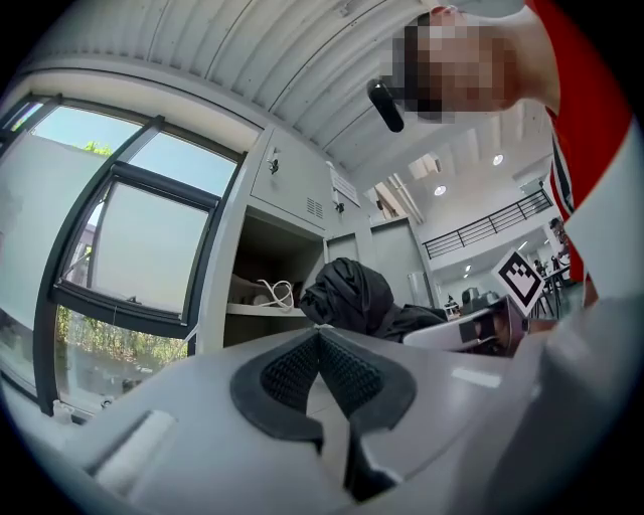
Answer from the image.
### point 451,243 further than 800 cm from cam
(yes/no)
no

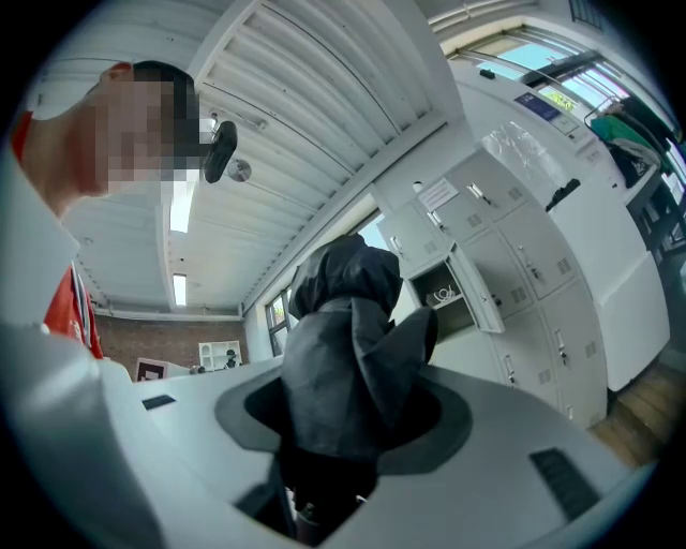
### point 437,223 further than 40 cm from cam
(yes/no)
yes

